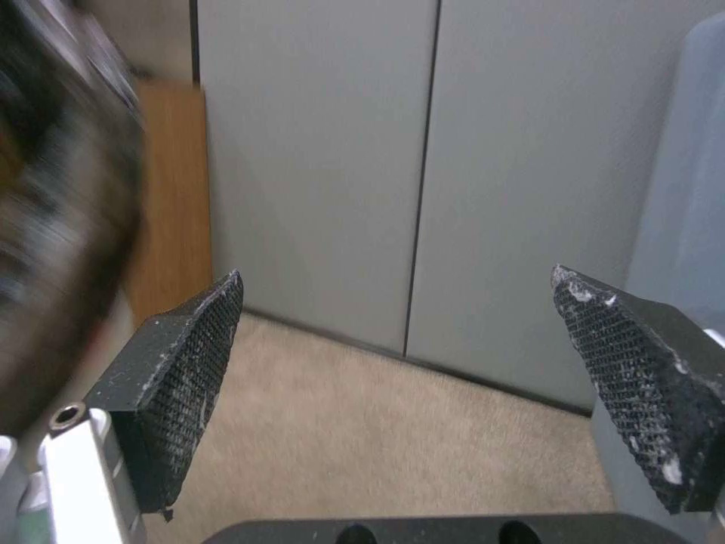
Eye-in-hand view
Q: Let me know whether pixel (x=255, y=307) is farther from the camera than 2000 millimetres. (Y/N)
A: N
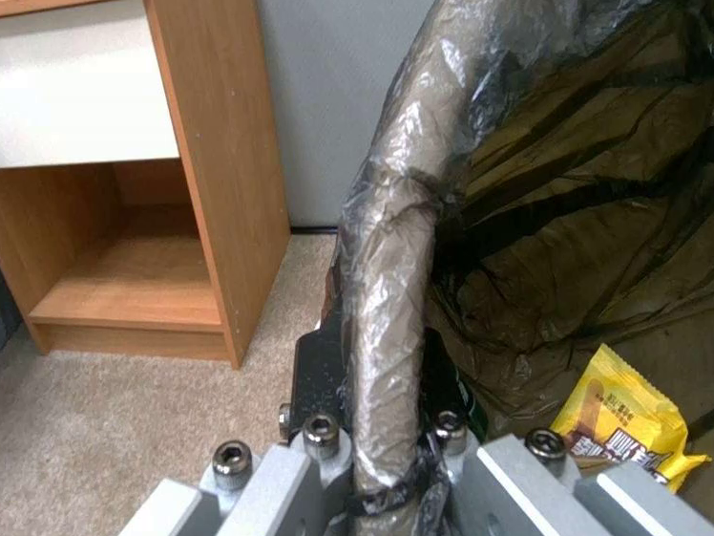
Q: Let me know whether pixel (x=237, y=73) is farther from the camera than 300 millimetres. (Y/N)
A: Y
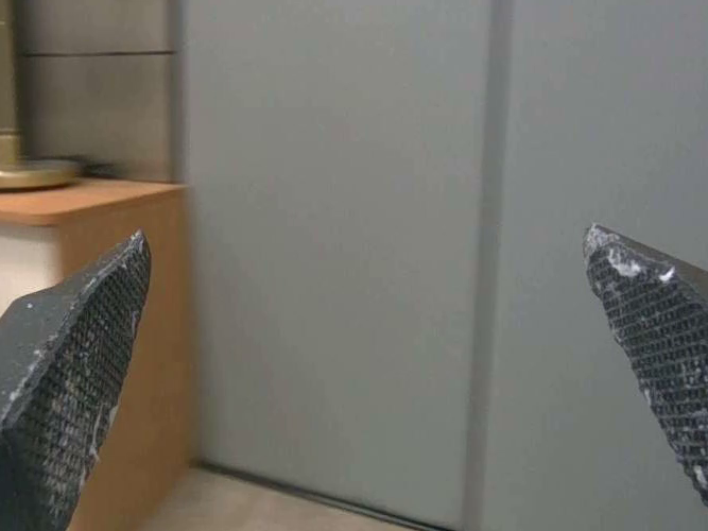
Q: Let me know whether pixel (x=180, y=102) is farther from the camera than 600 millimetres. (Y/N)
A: Y
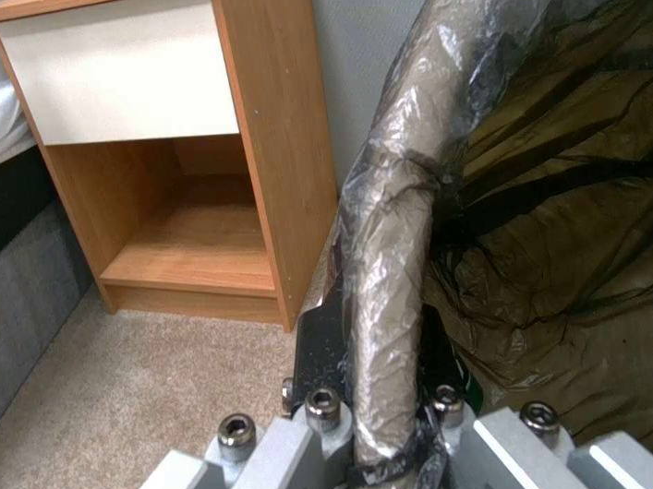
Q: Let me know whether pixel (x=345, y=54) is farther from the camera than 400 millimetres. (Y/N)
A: Y
